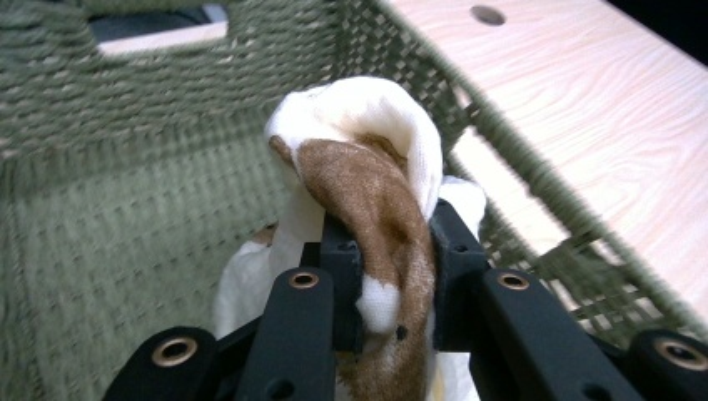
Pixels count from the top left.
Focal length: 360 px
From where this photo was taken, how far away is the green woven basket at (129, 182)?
Around 26.1 cm.

